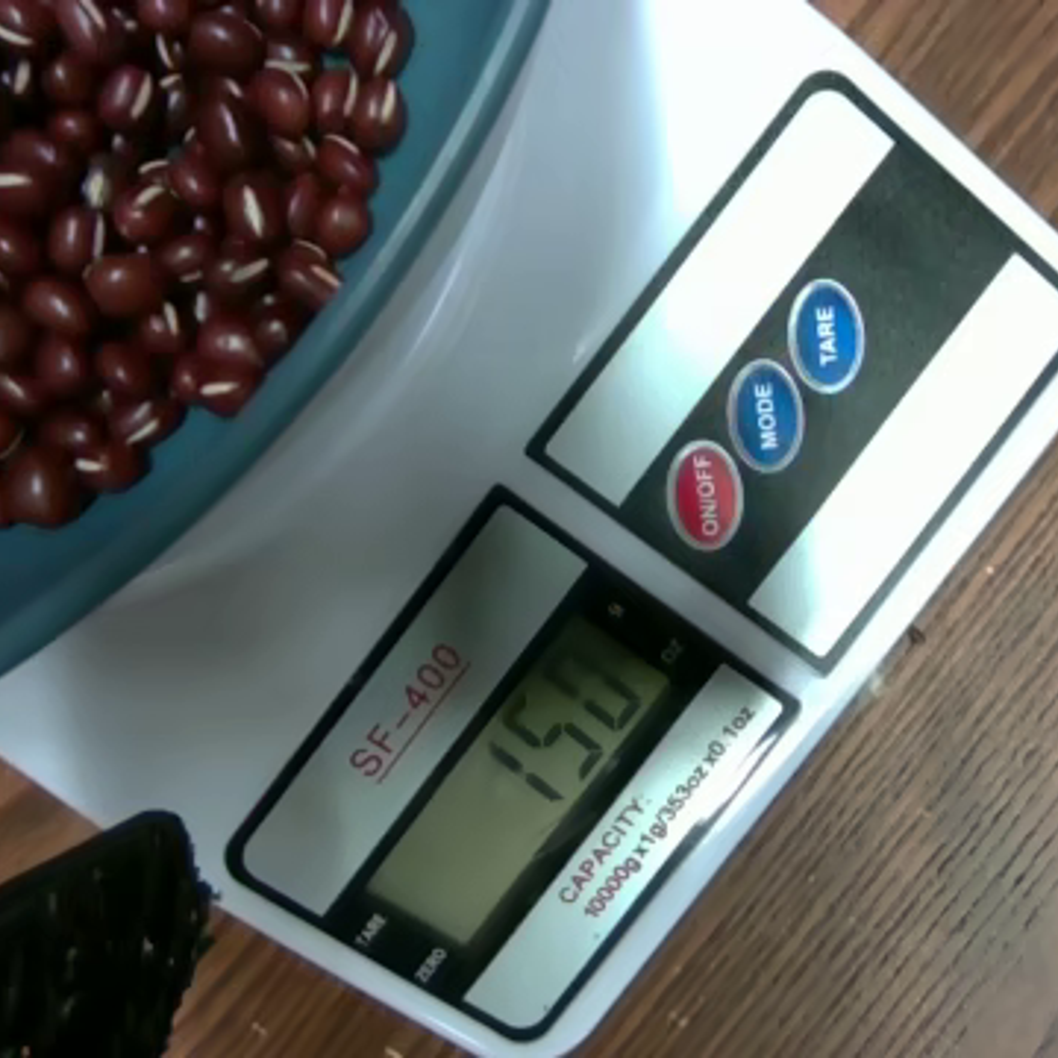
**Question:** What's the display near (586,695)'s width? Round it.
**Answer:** 2 centimeters

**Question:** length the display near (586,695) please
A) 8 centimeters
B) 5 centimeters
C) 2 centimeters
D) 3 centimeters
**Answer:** B)

